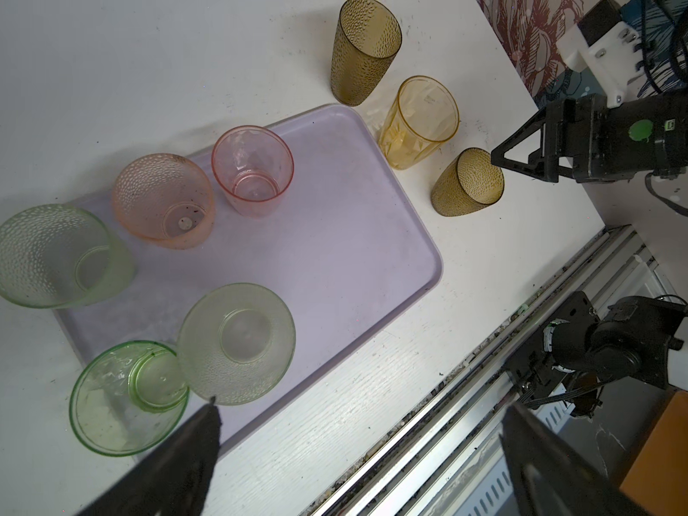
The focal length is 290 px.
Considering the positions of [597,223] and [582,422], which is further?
[597,223]

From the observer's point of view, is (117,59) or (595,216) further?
(595,216)

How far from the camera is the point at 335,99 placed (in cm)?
40.9

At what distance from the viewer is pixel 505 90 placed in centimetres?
50.5

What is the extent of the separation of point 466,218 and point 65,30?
1.750 feet

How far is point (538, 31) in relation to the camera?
52.0cm

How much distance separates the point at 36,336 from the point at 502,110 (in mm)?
674

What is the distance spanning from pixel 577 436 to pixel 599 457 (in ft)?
0.153

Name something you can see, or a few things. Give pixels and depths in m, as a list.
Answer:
- pale lavender tray (351, 268): 0.366 m
- desk (128, 67): 0.344 m

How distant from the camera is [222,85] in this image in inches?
14.55

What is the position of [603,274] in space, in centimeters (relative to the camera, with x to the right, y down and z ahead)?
(46.0, 2.6, 48.7)

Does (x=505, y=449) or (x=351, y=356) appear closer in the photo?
(x=505, y=449)

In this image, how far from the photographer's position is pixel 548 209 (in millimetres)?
481

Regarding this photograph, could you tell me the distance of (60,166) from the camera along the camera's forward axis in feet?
1.016

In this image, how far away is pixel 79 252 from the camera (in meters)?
0.290

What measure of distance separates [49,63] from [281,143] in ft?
0.877

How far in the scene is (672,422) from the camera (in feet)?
1.457

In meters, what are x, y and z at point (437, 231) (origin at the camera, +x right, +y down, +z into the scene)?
(0.137, -0.036, 0.413)
